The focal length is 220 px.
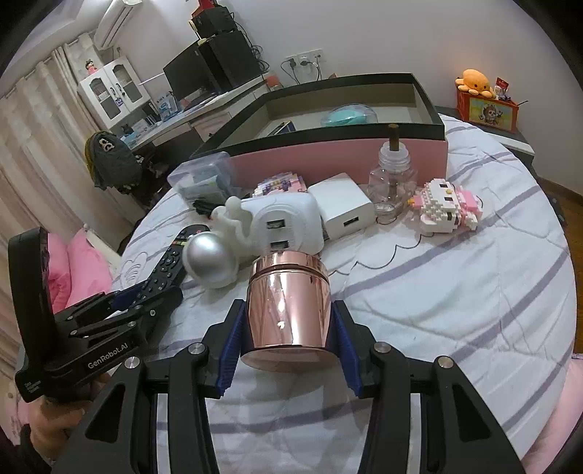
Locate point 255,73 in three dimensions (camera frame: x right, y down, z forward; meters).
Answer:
(-0.195, -1.071, 1.050)

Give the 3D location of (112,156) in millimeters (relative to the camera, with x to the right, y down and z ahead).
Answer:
(-1278, -684, 1164)

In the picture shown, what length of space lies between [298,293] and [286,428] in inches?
3.13

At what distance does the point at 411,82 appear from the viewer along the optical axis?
0.239m

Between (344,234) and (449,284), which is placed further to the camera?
(344,234)

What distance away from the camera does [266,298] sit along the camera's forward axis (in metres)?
0.098

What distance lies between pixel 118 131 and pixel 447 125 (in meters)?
2.562

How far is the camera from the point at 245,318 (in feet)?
0.332

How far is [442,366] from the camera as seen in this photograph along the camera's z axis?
58mm

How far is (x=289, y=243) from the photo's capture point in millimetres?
140

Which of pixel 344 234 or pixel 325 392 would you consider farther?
pixel 344 234

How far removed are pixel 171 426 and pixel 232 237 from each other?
0.436 ft

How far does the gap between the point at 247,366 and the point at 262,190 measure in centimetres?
15.0

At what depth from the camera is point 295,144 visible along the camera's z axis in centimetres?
18.6

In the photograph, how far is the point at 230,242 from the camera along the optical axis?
0.535 ft

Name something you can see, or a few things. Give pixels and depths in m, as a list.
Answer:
- copper jar [287, 306]: 0.093 m
- box [342, 155]: 0.176 m

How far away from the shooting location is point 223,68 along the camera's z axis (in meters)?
0.897
